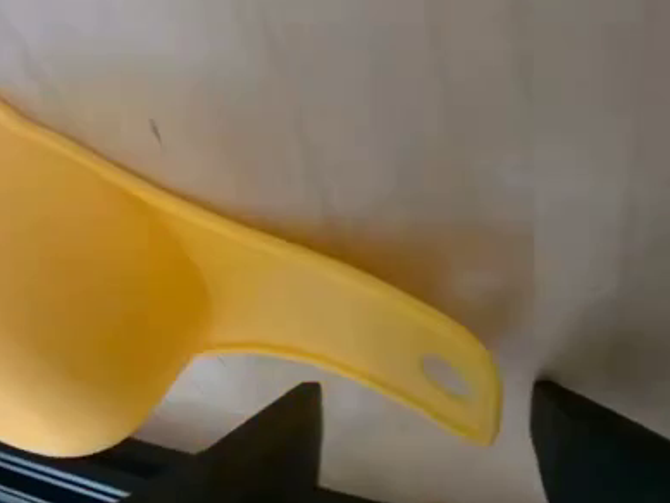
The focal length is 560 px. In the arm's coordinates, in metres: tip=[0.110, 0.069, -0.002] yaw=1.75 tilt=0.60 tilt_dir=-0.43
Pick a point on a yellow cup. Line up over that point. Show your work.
Yellow cup: pixel (42, 331)
Going straight down, the gripper lands at: (425, 404)
Offset right in the picture ~ -0.060 m
Offset up in the picture ~ 0.023 m
Picture right, in the arm's axes = (cos(yaw), sin(yaw)) = (cos(1.75), sin(1.75)) = (-0.178, 0.984)
Picture up, in the arm's axes = (-sin(yaw), cos(yaw)) = (-0.984, -0.178)
Move = offset right * picture right + offset up * picture up = -0.060 * (-0.178, 0.984) + 0.023 * (-0.984, -0.178) = (-0.012, -0.063) m
Goal = tip + move = (0.110, 0.069) + (-0.012, -0.063) = (0.098, 0.006) m
Length of the move = sqrt((-0.012)**2 + (-0.063)**2) = 0.064 m
Already lined up (within 0.02 m)? 0.064 >= 0.02, so no
